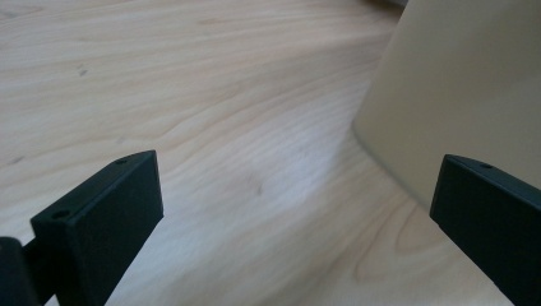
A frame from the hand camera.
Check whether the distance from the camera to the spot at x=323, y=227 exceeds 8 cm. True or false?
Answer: True
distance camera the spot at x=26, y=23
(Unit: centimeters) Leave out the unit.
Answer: 20.5
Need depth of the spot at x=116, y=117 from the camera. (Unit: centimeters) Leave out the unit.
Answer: 16.4
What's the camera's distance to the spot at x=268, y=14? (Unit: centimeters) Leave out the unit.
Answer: 26.1
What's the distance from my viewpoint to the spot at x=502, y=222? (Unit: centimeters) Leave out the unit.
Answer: 6.8
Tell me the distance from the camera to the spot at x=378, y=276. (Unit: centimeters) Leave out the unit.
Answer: 13.0
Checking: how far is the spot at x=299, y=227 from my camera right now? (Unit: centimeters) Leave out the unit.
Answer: 13.9
